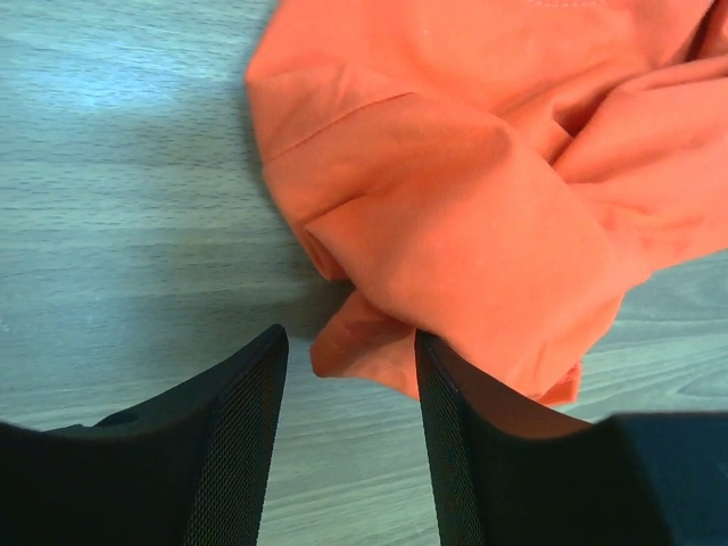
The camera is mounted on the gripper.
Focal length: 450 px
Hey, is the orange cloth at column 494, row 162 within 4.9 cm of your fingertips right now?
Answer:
no
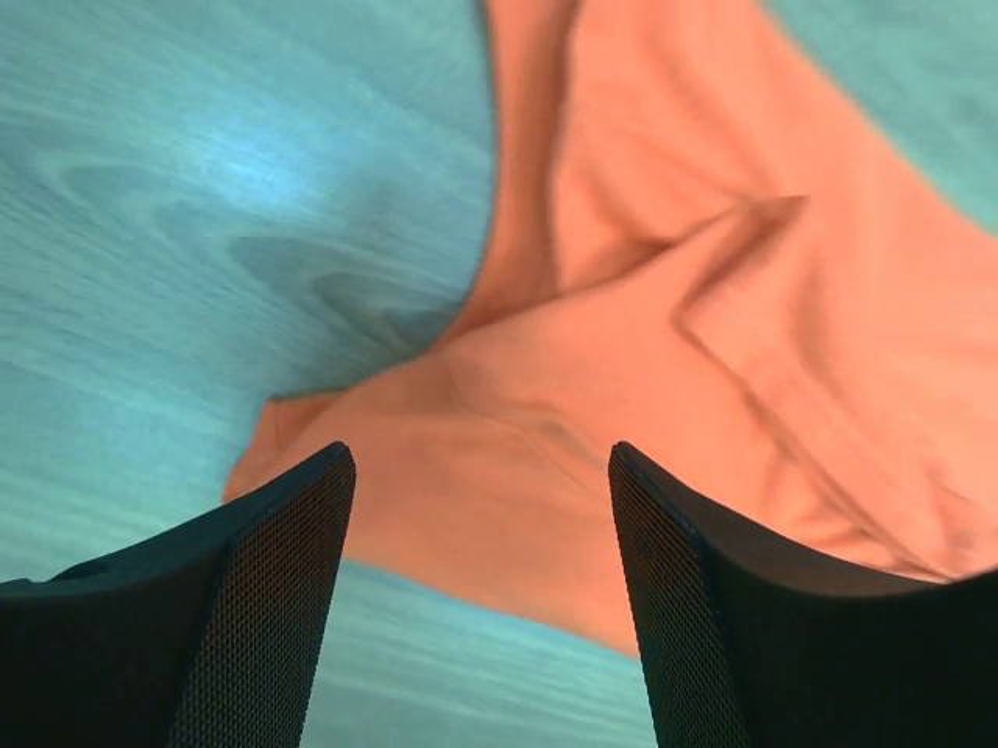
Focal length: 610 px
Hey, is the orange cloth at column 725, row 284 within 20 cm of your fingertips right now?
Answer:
yes
